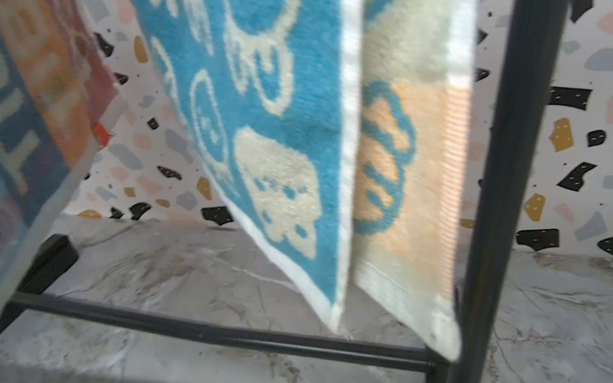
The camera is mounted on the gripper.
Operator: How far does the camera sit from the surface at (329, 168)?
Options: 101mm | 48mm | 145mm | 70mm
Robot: 145mm
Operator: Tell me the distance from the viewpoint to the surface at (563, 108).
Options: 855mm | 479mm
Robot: 479mm
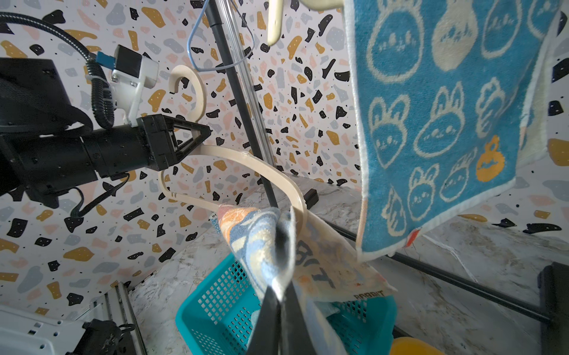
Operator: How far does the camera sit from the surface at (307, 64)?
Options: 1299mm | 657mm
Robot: 657mm
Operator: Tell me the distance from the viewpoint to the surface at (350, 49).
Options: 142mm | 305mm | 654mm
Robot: 142mm
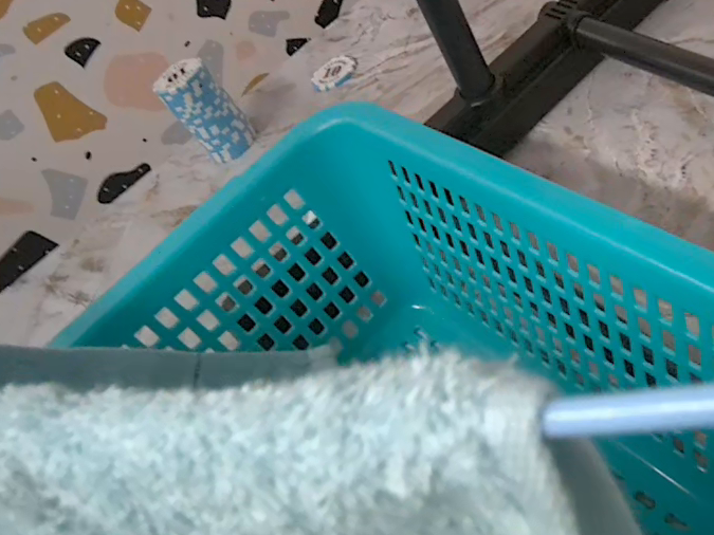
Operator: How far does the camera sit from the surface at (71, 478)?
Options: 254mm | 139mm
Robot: 139mm
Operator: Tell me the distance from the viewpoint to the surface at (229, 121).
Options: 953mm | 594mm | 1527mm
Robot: 594mm
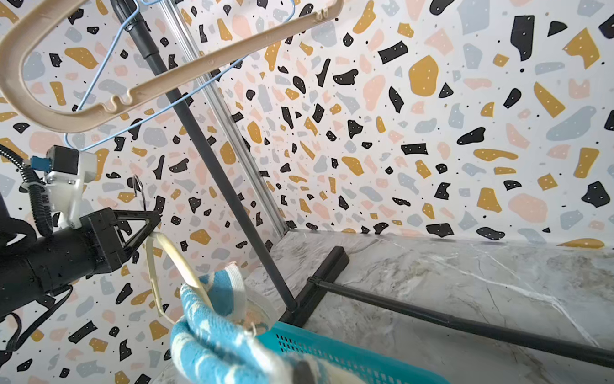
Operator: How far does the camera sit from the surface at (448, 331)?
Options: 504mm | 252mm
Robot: 504mm
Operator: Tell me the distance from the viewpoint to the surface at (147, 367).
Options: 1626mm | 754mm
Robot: 754mm
